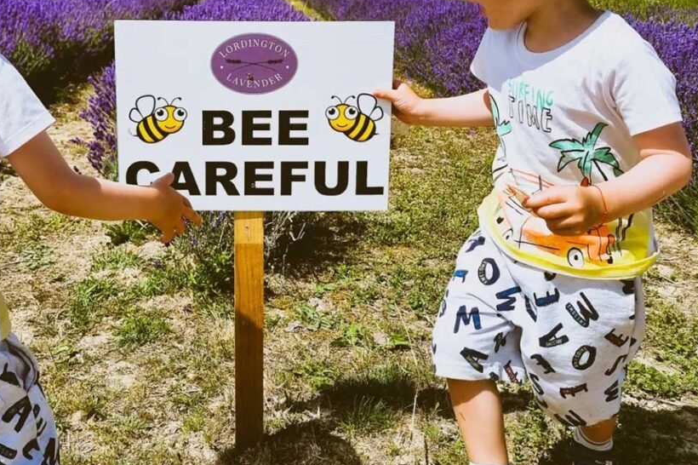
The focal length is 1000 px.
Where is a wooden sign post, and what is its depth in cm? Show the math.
Location: (255, 140)
Endpoints: (248, 22), (260, 439)
Apparent size = sqrt((260 - 248)**2 + (439 - 22)**2) = 417 px
Actual size ~ 62.9 cm
Depth = focal length * actual size / apparent size = 1000 * 62.9 / 417 = 150.8 cm
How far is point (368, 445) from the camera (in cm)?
166.2
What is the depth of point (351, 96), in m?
1.510
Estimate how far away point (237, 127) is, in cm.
150.9
